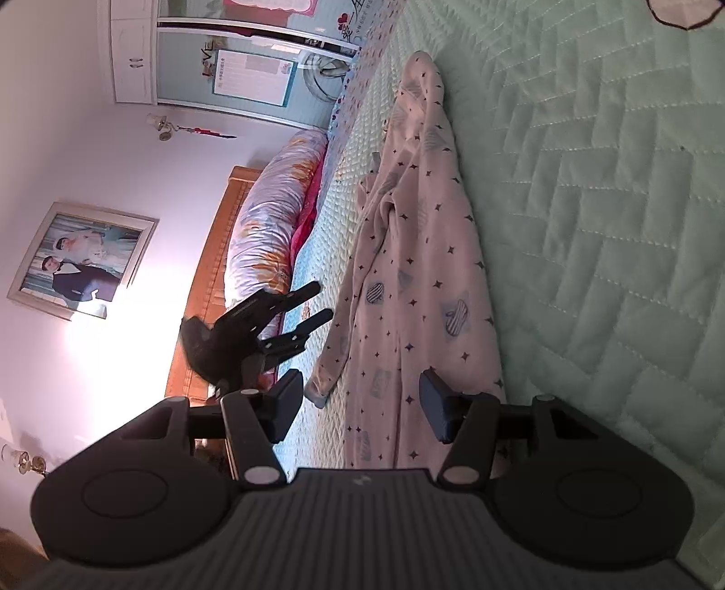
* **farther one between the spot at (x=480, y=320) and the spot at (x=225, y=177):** spot at (x=225, y=177)
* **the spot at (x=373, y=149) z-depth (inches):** 19.7
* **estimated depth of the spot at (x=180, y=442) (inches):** 2.5
